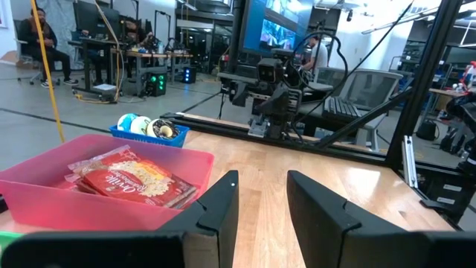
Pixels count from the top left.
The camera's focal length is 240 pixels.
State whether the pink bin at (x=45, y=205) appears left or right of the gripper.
Left.
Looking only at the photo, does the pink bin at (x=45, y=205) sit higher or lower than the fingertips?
Lower.
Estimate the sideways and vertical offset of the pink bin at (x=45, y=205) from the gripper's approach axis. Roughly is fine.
10 inches to the left / 5 inches down.
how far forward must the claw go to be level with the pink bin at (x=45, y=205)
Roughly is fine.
Roughly 6 inches.
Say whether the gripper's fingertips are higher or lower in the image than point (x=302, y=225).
Higher.
